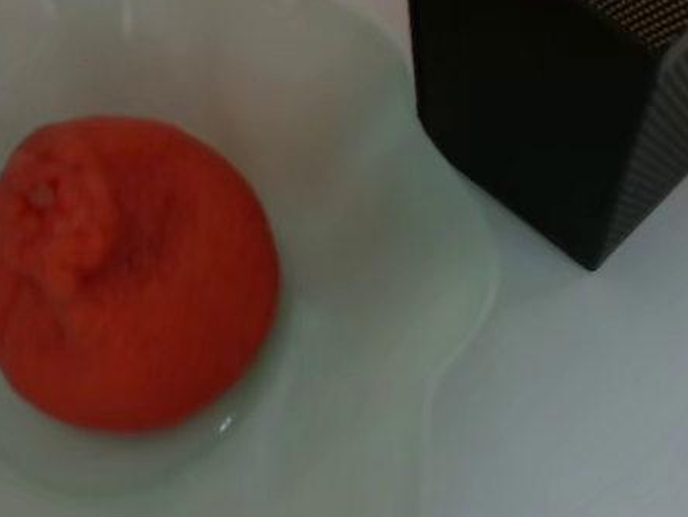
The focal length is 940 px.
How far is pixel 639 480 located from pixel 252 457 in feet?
0.35

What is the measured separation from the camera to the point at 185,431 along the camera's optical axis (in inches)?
10.72

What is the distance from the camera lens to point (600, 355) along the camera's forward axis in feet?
0.89

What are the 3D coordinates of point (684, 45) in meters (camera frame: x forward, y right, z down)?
(0.189, 0.068, -0.043)

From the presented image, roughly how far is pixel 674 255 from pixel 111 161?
16.5cm

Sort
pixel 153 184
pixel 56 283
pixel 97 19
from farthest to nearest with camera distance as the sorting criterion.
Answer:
pixel 97 19 > pixel 153 184 > pixel 56 283

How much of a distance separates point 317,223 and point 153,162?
56mm

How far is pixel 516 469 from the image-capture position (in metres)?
0.26

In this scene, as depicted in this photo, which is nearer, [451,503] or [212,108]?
[451,503]

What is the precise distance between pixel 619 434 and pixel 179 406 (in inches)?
4.76

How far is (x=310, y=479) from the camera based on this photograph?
10.08 inches

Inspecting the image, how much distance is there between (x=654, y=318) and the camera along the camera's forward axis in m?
0.27

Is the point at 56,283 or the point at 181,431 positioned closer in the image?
the point at 56,283

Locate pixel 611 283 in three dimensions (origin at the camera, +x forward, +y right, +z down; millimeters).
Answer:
(280, 80, 7)

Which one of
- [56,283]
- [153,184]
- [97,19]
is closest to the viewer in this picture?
[56,283]

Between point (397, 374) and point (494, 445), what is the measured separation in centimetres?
4.3

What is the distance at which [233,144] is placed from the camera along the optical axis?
0.959 ft

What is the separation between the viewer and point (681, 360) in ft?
0.88

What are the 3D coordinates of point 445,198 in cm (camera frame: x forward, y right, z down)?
(24.4, 2.6, -1.6)

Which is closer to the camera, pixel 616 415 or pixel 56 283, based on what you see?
pixel 56 283

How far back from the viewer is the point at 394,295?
9.98 inches

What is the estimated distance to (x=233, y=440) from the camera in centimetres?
26.9
